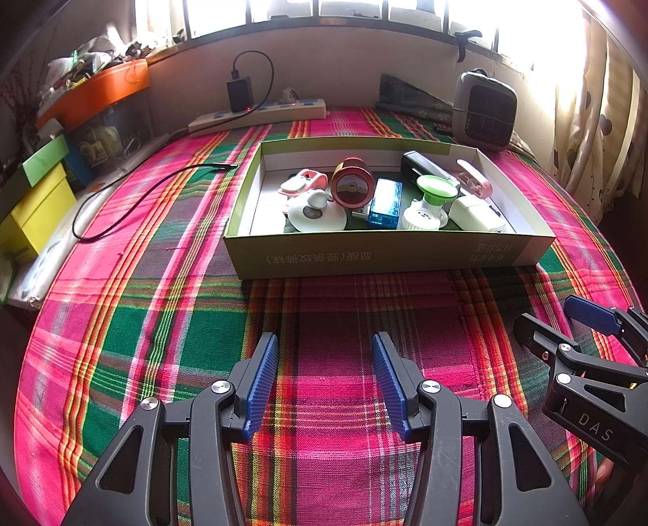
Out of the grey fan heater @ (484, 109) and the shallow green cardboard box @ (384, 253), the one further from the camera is the grey fan heater.
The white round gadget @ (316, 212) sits 6.3 inches from the camera.
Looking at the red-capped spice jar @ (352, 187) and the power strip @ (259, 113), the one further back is the power strip.
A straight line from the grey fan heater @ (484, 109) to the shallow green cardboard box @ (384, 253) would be 14.1 inches long.
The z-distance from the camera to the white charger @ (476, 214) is 6.4 inches.
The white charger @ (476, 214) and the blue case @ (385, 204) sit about 2.9 inches from each other.
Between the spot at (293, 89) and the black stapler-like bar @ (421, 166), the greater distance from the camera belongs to the spot at (293, 89).
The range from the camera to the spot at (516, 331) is 4.8 inches.
